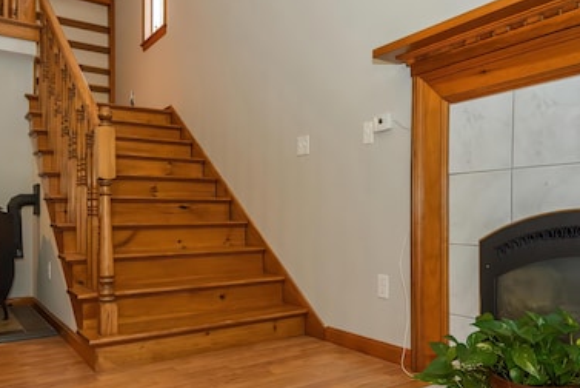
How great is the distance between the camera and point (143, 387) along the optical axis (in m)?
2.15

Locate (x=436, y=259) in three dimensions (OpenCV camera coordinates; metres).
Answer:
(0.65, 0.29, 2.22)

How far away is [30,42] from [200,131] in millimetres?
1486

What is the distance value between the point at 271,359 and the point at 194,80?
9.26ft

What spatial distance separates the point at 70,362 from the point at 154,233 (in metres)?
0.97

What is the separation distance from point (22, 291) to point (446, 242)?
11.5 ft

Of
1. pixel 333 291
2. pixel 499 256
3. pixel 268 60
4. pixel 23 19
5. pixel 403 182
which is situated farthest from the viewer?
pixel 23 19

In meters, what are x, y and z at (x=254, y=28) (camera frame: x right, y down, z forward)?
(-0.25, -1.18, 3.65)

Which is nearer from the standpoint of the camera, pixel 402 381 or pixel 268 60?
pixel 402 381

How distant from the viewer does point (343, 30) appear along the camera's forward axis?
278 cm

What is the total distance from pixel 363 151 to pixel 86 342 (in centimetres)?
164

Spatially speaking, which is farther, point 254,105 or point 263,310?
point 254,105

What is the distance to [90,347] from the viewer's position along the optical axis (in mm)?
2408

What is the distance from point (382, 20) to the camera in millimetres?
2517

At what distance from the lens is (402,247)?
94.1 inches

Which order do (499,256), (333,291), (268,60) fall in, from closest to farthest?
(499,256) → (333,291) → (268,60)

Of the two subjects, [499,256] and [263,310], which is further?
[263,310]

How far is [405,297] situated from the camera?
237 cm

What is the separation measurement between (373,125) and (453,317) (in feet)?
3.29

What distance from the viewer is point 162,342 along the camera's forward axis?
2.54 m

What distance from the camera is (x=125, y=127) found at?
4496mm

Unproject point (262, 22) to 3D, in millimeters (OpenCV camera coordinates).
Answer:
(-188, -1194, 3557)

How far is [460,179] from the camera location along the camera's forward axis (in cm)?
215
